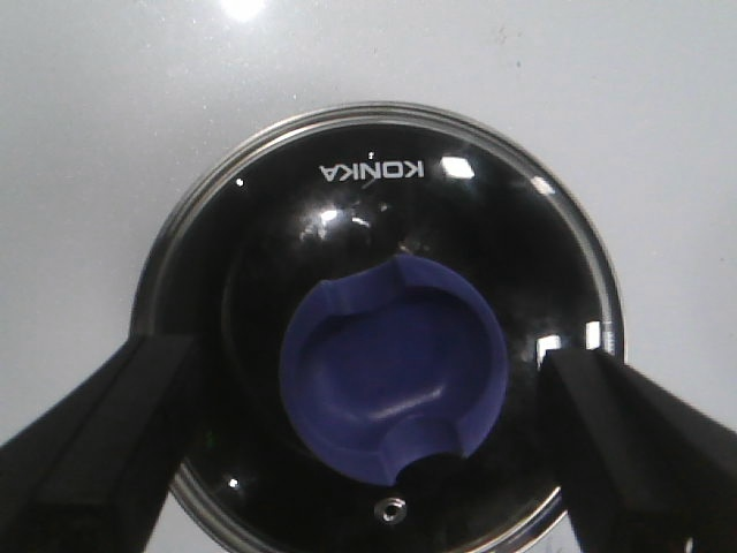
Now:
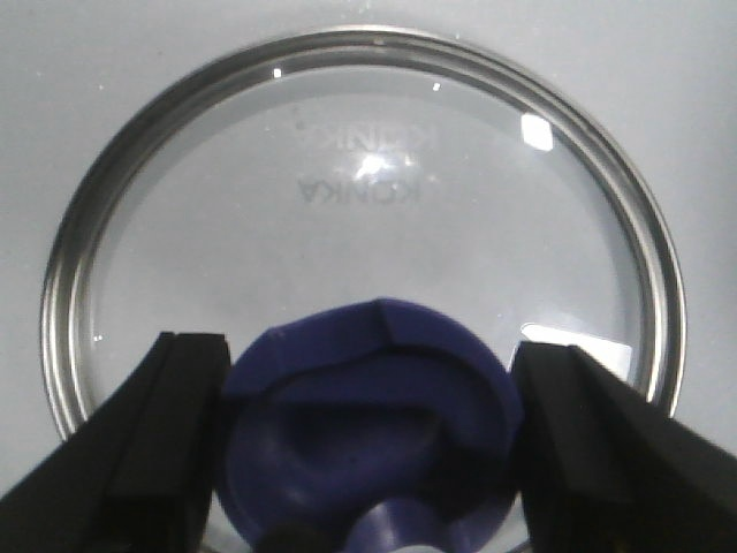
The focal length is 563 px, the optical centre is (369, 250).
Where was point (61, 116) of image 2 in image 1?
out of view
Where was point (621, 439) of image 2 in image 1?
on the gripper
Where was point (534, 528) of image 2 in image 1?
on the gripper
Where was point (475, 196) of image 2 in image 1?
[7, 364]
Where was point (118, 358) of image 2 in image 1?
out of view
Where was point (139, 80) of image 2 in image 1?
out of view
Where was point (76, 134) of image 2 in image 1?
out of view
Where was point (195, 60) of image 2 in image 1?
out of view
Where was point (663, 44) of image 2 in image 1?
[78, 258]
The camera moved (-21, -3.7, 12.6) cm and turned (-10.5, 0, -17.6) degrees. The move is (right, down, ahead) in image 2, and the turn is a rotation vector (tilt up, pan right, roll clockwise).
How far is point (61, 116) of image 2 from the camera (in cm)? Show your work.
Same point in image 1: out of view, so can't triangulate
Depth ≈ 15.4 cm
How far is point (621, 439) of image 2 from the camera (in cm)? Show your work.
Same point in image 1: it moves with the camera, so can't triangulate
Depth ≈ 8.3 cm
